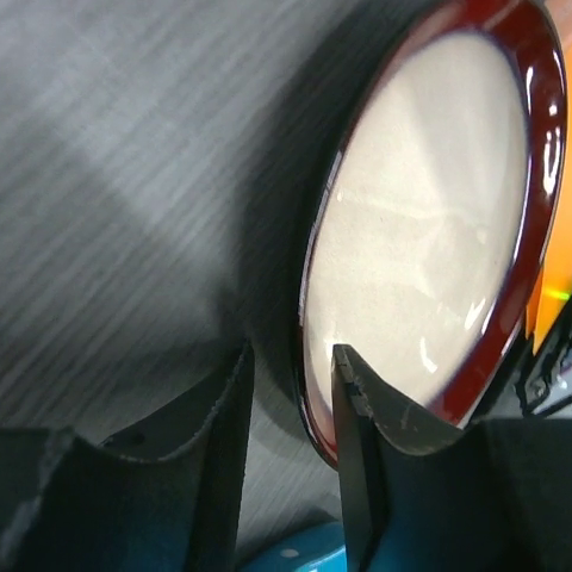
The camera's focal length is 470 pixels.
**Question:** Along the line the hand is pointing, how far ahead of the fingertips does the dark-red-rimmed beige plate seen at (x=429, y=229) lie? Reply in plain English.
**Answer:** The approach depth from the fingertips to the dark-red-rimmed beige plate seen at (x=429, y=229) is about 2.4 inches.

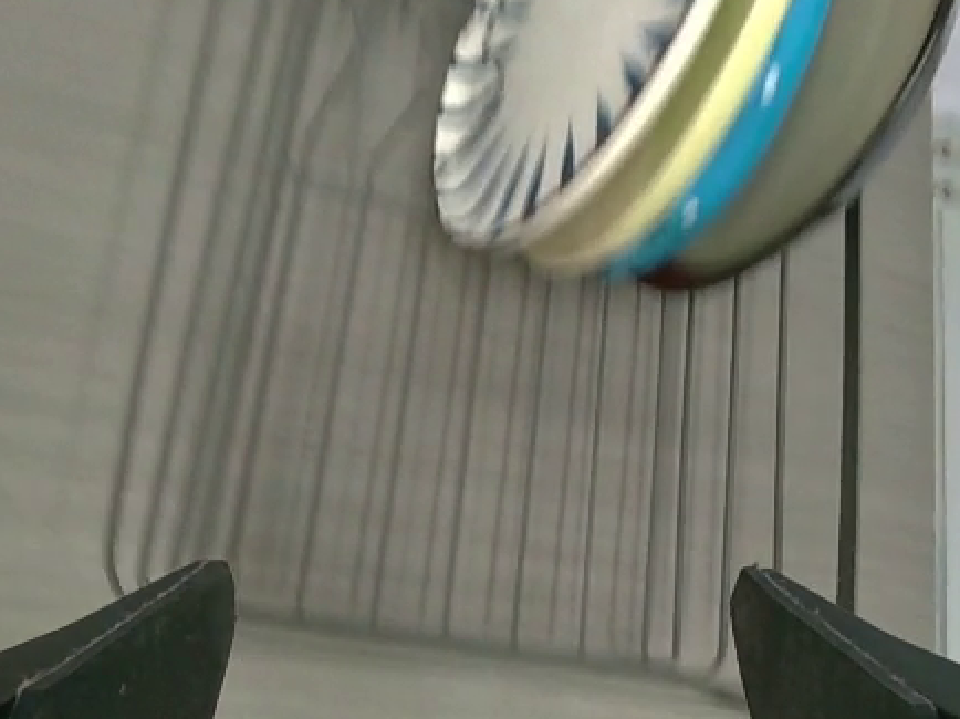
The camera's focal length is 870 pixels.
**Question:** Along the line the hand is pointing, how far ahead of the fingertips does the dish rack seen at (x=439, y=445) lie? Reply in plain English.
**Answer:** The approach depth from the fingertips to the dish rack seen at (x=439, y=445) is about 7.2 inches.

